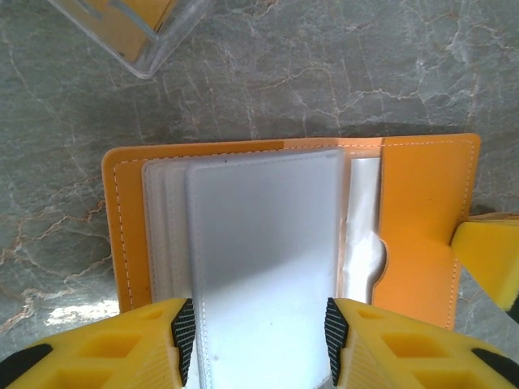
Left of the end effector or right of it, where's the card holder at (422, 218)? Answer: I'd say right.
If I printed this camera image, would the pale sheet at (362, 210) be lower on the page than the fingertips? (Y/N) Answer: N.
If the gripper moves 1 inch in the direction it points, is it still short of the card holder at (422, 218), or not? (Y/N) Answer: Y
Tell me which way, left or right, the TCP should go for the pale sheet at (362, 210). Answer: The pale sheet at (362, 210)? right.
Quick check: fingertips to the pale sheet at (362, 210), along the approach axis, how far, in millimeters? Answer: Roughly 44 millimeters.
